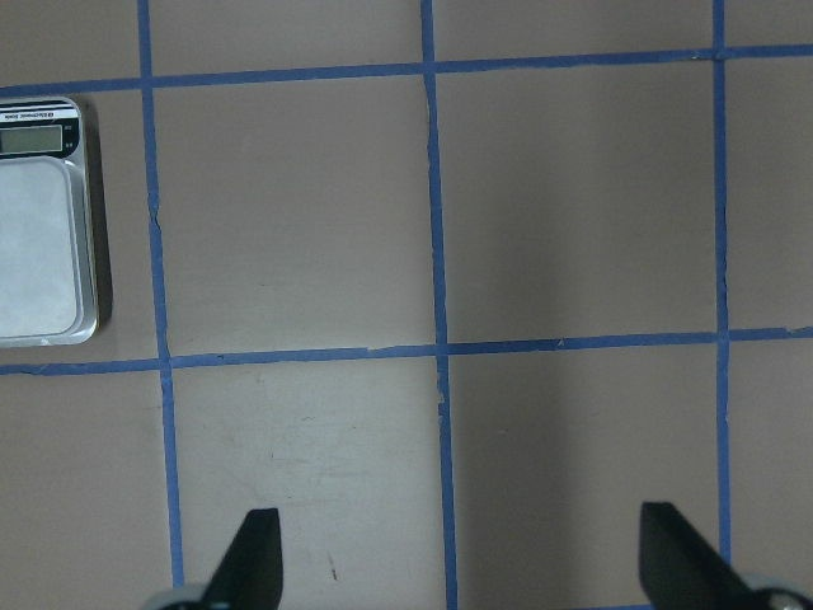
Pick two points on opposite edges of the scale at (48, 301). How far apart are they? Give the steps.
Actual span ≈ 20.3 cm
Opposite edges: (49, 97), (49, 345)
Apparent span = 345 - 97 = 248 px
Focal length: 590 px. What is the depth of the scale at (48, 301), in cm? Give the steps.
Distance = focal length · actual span / apparent span = 590 · 20.3 / 248 = 48.3 cm
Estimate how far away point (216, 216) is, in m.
0.505
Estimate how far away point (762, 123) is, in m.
0.496
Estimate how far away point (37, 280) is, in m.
0.474
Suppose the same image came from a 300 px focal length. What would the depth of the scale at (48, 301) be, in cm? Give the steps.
Distance = focal length · actual span / apparent span = 300 · 20.3 / 248 = 24.6 cm
